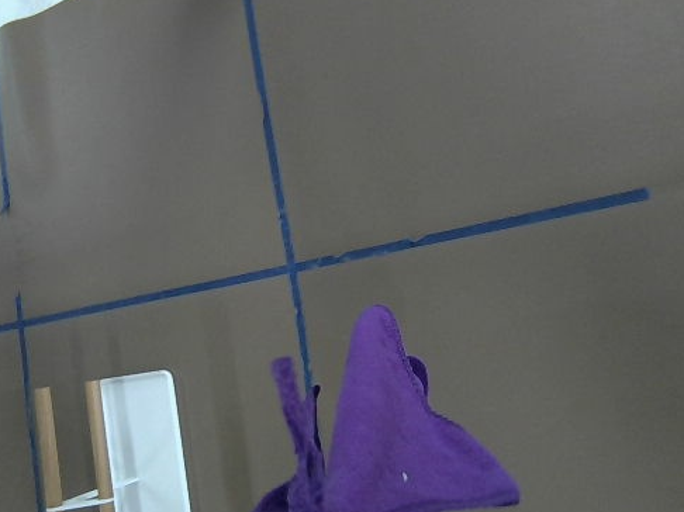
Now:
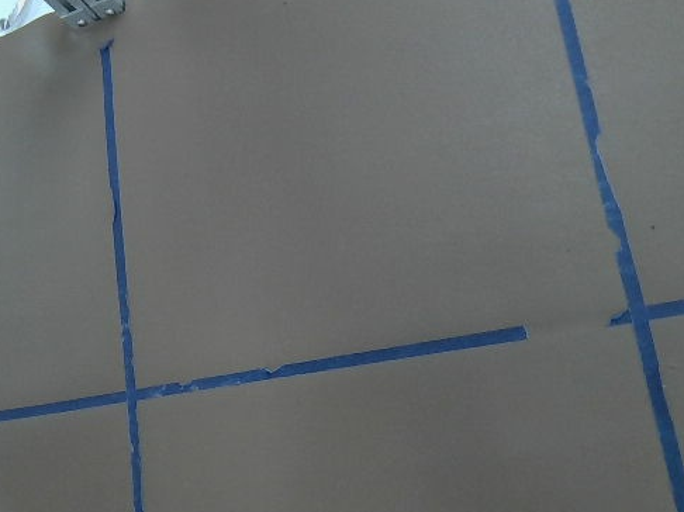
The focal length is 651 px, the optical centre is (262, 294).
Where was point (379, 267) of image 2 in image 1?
[510, 144]
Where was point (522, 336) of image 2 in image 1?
[645, 197]
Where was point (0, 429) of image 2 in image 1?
[181, 303]
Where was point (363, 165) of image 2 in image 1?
[494, 52]
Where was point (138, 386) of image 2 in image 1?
[297, 260]
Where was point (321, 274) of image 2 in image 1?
[457, 154]
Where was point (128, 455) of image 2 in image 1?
[292, 316]
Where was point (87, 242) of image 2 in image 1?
[242, 141]
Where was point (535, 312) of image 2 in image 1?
[656, 174]
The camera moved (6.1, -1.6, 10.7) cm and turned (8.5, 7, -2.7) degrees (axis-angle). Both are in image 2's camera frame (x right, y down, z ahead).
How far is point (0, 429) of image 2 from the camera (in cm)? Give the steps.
Match in image 1: (181, 303)
Lens distortion: small
Without the rotation = (181, 303) rotated by (-8.5, -7, 2.7) degrees = (94, 396)
Shift in x = 94 − 0 = 94 px
Pixels from centre = 94 − 262 = -168 px
Depth = (focal length × move right − pixels from centre × move ahead) ÷ shift = (651 × 6.1 − (-168) × 10.7) ÷ 94 = (3971.1 − (-1797.6)) ÷ 94 = 5768.7 ÷ 94 = 61.4 cm
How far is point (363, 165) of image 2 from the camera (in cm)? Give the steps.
Match in image 1: (494, 52)
Lens distortion: small
Without the rotation = (494, 52) rotated by (-8.5, -7, 2.7) degrees = (408, 172)
Shift in x = 408 − 363 = 45 px
Pixels from centre = 408 − 262 = 146 px
Depth = (focal length × move right − pixels from centre × move ahead) ÷ shift = (651 × 6.1 − 146 × 10.7) ÷ 45 = (3971.1 − 1562.2) ÷ 45 = 2408.9 ÷ 45 = 53.5 cm
